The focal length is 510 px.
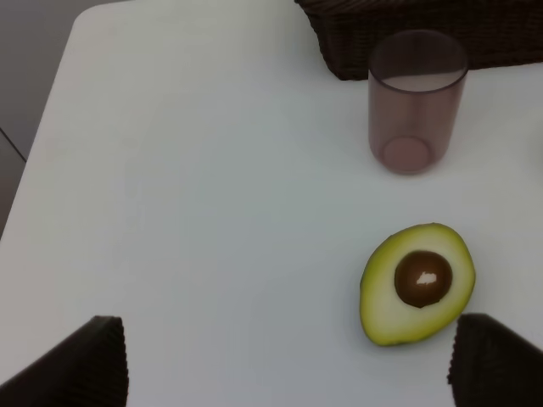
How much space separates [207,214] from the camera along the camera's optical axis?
386mm

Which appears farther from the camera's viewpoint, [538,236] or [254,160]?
[254,160]

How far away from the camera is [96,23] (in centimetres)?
53.5

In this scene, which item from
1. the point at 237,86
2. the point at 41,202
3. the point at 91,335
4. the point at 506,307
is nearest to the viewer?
the point at 91,335

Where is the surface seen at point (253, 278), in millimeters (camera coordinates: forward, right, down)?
(352, -12, 53)

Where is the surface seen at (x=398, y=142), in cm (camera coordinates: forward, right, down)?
(35.3, 8.7, -4.0)

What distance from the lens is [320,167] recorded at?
399mm

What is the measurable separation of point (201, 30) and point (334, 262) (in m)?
0.28

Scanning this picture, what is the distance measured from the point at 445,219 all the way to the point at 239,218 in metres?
0.15

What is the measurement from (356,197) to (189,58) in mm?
221

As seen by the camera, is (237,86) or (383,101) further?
(237,86)

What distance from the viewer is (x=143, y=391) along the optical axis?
31.7 centimetres

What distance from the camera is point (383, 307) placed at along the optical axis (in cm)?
29.4

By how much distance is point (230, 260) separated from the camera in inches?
14.21

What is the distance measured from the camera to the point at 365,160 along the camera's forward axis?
1.307ft

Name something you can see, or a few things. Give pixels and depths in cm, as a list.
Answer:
- halved green avocado (417,285): 28.9 cm

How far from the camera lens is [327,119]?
427 millimetres

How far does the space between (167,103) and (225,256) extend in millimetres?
167
